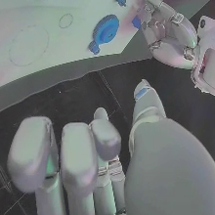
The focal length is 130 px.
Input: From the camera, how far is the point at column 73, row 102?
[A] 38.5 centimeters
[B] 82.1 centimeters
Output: [B]
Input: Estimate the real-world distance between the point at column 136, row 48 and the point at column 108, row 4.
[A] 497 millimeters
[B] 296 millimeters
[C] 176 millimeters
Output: [B]
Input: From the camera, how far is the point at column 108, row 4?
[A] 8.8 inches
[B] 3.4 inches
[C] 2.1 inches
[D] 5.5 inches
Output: [A]
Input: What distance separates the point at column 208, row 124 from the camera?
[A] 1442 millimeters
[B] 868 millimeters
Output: [B]
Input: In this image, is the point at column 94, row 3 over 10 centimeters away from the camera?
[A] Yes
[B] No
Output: [A]
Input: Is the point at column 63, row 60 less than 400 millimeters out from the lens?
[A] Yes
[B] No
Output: [A]
